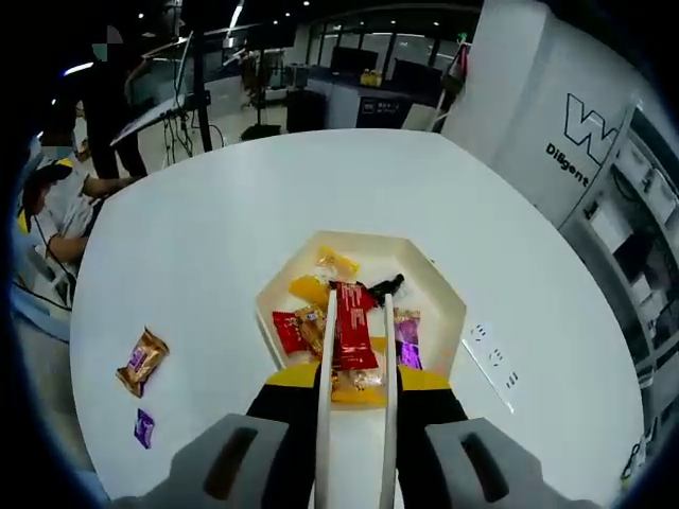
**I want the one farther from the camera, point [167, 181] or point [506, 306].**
point [167, 181]

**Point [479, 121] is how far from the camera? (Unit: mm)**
1619 mm

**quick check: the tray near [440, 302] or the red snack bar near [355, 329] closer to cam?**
the red snack bar

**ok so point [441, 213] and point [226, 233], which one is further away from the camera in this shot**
point [441, 213]

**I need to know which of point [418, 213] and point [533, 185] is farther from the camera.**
point [533, 185]

